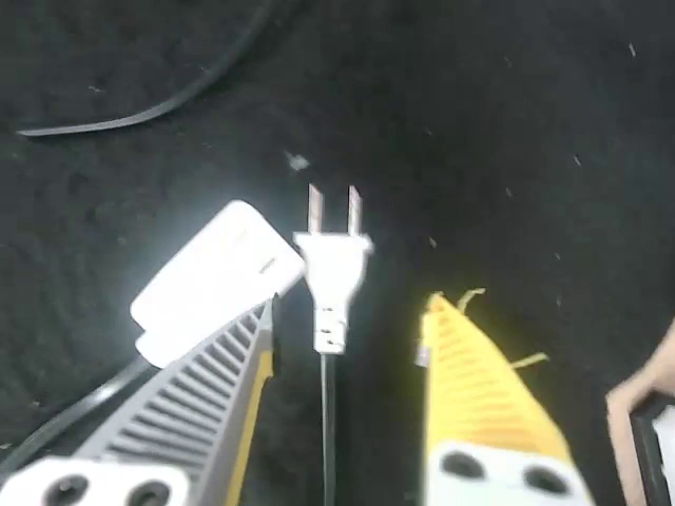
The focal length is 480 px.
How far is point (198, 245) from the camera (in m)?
0.174
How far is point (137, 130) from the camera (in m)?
0.180
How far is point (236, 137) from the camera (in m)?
0.181
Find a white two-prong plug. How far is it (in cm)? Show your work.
Pixel: (333, 255)
Edges: (306, 273), (366, 262)
Size in pixels = √((366 - 306)² + (273 - 262)²) = 61 px
Actual size ≈ 2.2 cm
Distance = focal length × actual size / size in pixels = 480 × 2.2 / 61 = 17.3 cm
